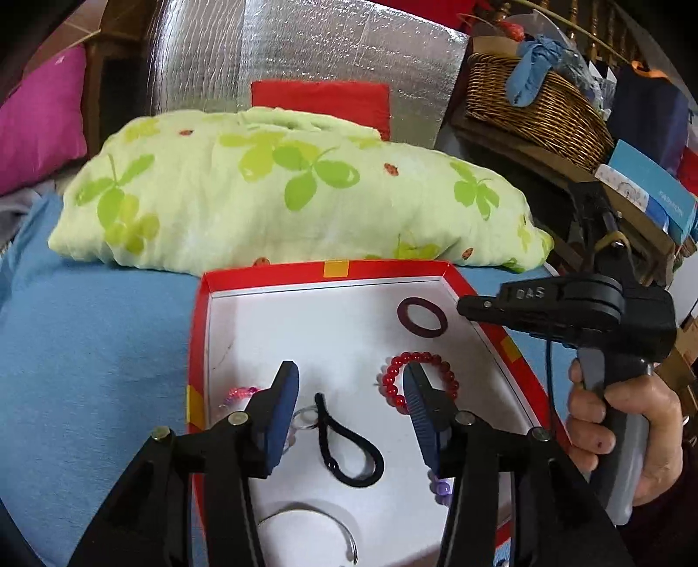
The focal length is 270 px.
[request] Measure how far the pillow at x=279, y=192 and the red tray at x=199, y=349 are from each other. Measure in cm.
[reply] 15.6
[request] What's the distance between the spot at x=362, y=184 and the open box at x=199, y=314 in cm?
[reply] 19.4
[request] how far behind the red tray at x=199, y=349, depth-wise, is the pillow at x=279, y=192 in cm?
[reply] 6.2
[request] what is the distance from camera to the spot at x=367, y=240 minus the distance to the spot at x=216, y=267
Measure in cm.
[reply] 4.5
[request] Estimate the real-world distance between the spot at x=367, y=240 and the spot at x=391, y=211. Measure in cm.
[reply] 4.0
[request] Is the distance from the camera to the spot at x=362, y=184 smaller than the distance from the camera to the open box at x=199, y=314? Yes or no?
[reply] No.
